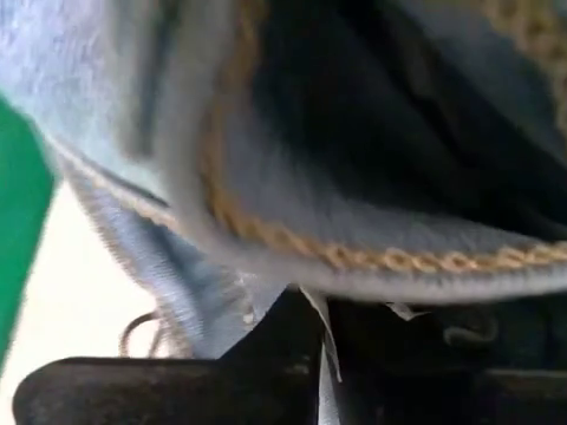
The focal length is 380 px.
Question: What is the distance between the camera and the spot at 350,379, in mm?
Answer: 73 mm

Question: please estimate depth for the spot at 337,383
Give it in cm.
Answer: 8.3 cm

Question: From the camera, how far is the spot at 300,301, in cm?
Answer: 8.0 cm

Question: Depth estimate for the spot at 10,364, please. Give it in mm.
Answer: 100 mm

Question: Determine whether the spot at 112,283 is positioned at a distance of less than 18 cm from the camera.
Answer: Yes

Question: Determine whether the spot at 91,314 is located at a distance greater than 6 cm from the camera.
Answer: Yes

